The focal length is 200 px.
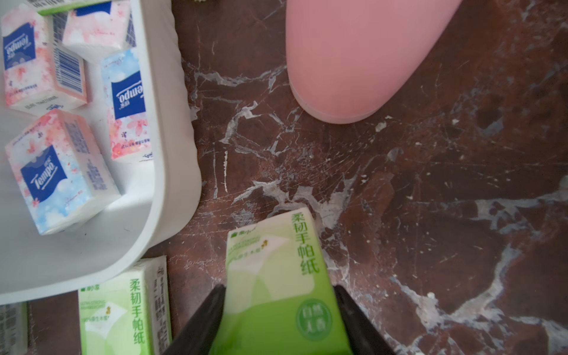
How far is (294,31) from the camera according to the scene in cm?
10.3

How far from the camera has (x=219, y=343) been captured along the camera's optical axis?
7.5 centimetres

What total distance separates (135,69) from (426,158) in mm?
223

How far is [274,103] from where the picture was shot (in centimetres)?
16.4

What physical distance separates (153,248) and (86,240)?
5.6 cm

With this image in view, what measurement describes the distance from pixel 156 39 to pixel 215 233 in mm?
129

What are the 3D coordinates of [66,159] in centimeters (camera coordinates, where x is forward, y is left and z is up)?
(14.5, 15.4, 1.3)

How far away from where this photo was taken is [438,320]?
0.140 meters

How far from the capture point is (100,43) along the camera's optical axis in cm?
14.9

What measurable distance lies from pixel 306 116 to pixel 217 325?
0.454 feet

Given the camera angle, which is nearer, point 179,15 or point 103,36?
point 103,36

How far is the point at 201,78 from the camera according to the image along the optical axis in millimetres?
173

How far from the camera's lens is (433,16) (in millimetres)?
77

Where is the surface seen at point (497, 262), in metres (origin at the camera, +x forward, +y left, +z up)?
(0.138, -0.153, -0.054)

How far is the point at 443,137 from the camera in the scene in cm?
14.8

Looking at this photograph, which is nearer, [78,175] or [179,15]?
[78,175]

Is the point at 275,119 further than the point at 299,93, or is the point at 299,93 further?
the point at 275,119
